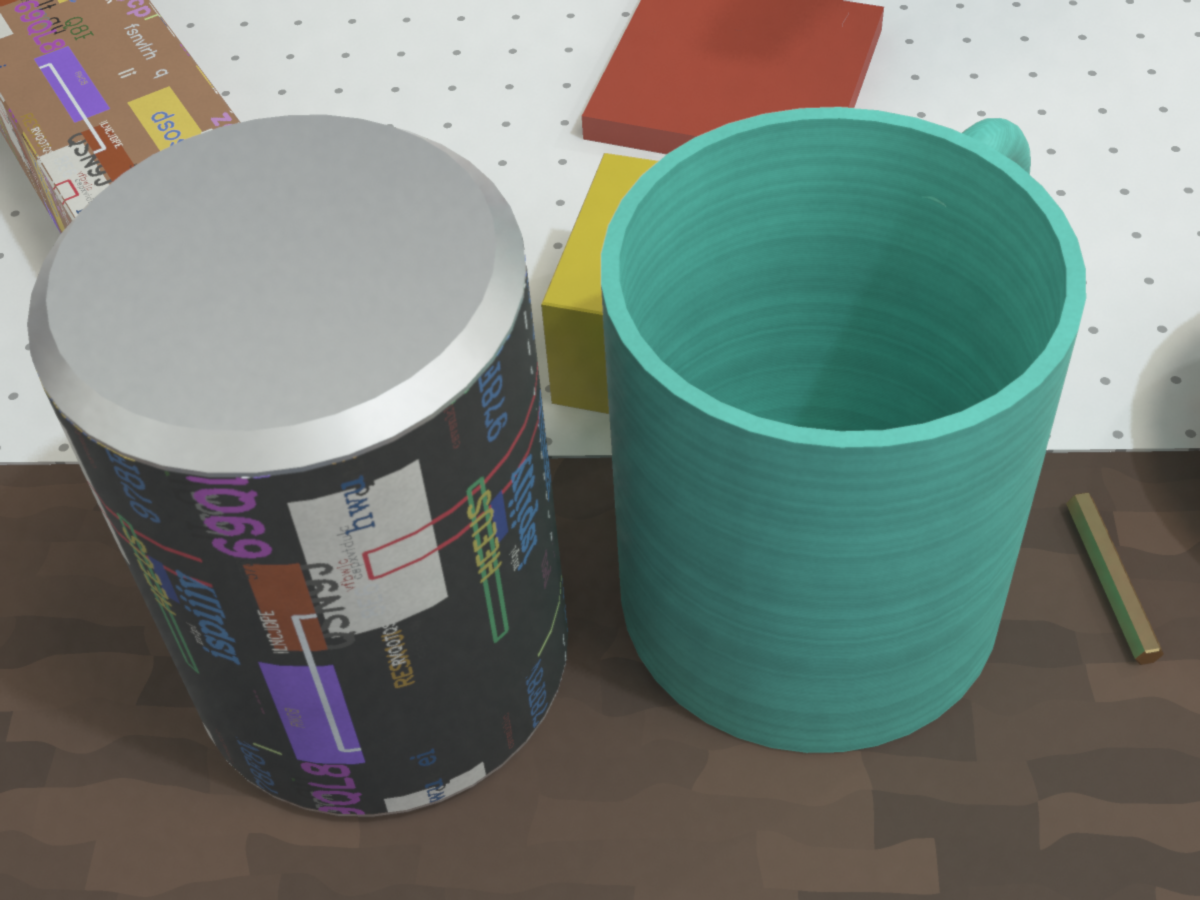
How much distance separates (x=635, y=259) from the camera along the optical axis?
27.3 cm

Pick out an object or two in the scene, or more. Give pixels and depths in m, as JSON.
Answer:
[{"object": "mug", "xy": [834, 332], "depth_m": 0.319}]

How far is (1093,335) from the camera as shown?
36.5 centimetres

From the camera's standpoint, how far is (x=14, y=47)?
39.3cm

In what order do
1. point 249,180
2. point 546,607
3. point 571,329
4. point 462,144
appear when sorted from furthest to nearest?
point 462,144, point 571,329, point 546,607, point 249,180

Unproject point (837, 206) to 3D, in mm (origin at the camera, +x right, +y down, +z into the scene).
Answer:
(43, -45, 293)

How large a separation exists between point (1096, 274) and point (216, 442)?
9.34 inches

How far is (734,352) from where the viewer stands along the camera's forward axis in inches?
12.58

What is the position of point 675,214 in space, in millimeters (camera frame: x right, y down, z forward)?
(13, -41, 280)

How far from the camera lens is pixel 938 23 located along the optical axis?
17.35 inches

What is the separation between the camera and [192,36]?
0.453 metres

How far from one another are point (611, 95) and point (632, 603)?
163 millimetres

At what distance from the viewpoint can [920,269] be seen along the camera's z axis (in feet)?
0.976

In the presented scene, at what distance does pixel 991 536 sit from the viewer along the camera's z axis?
0.263 metres

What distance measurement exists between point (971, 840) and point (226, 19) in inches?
12.15

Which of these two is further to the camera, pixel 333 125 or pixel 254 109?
pixel 254 109

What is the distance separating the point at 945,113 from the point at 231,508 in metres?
0.259

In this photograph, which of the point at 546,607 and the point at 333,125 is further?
the point at 546,607
